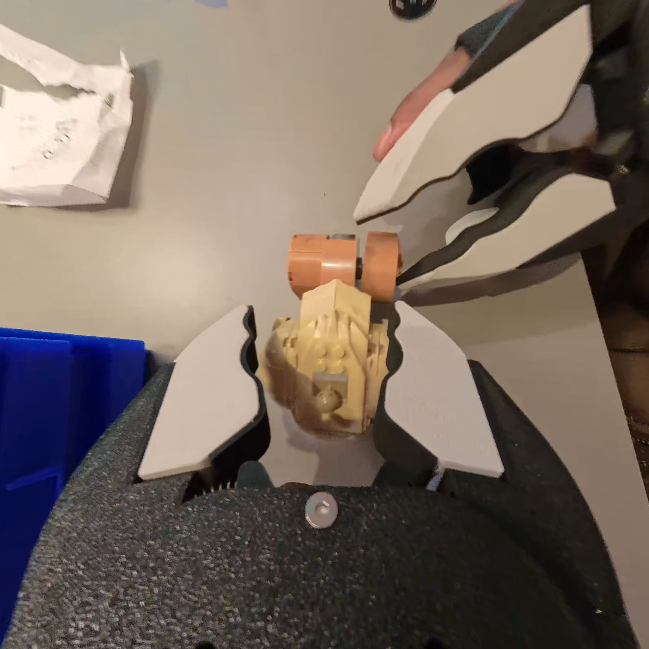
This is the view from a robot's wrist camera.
Q: Quick one: depth of the grey table at column 228, row 140, in m?
A: About 0.223 metres.
Q: Straight-line distance, the grey table at column 228, row 140 to the point at column 642, row 58, in m?
A: That's roughly 0.235 metres.
Q: How long would a straight line from the point at column 1, row 94 to the point at column 276, row 458 be, in m?
A: ~0.426 metres
Q: Let me check the distance from the point at column 226, row 380 to the point at column 621, row 68. Answer in m.
A: Roughly 0.166 metres.
